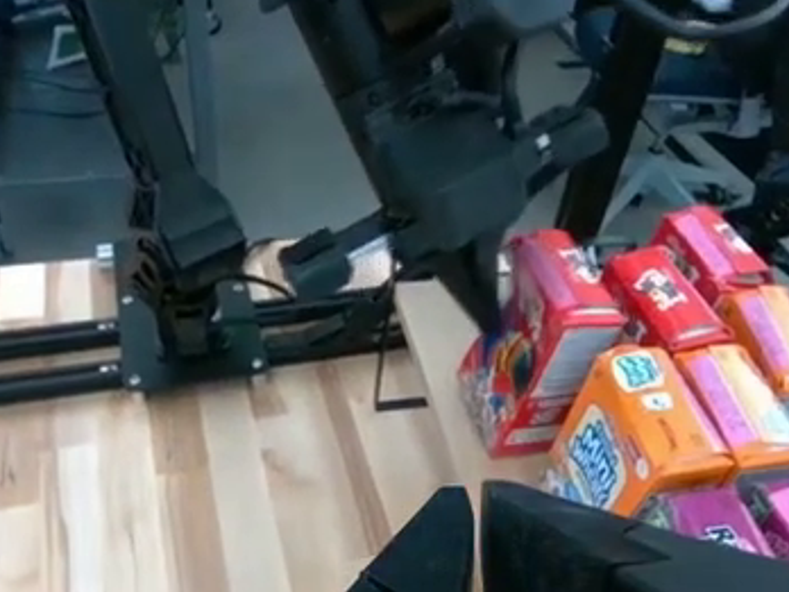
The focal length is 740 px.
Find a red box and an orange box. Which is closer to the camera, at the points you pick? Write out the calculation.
Red box: at (524, 364), depth ≈ 42.9 cm
Orange box: at (635, 450), depth ≈ 34.3 cm
Depths: 34.3 < 42.9
Answer: orange box
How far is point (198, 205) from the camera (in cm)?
56.8
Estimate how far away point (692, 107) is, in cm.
219.6
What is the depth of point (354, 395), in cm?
69.3
